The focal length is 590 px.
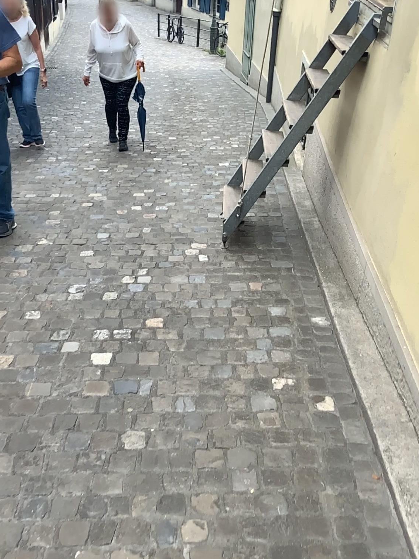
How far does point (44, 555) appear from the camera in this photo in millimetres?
1641

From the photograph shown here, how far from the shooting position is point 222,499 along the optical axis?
185 centimetres

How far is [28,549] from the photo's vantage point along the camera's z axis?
1.66 m

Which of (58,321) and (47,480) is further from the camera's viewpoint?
(58,321)

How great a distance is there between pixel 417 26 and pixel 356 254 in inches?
44.5

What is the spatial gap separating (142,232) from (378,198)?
5.73 ft

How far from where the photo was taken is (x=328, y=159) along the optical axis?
399 centimetres

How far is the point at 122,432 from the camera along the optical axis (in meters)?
2.12

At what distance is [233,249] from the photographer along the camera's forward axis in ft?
12.2

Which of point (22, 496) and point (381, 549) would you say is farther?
point (22, 496)

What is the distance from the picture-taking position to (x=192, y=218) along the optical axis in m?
4.27

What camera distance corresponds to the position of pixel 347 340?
270 cm

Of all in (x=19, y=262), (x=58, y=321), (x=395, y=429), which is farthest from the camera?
(x=19, y=262)

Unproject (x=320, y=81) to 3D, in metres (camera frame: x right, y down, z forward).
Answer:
(0.62, -1.11, 3.33)

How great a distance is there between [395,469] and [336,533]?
322mm

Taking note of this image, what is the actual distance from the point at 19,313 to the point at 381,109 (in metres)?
2.00

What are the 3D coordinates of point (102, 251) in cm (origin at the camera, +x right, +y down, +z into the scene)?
(-66, -17, 366)

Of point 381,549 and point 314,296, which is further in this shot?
point 314,296

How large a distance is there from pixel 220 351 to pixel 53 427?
2.68 ft

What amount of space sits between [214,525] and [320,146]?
301 cm

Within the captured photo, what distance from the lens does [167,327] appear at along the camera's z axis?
283cm

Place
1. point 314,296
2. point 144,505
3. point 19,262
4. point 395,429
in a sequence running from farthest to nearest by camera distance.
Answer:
point 19,262 → point 314,296 → point 395,429 → point 144,505

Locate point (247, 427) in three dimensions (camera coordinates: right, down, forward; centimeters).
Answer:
(14, 53, 217)
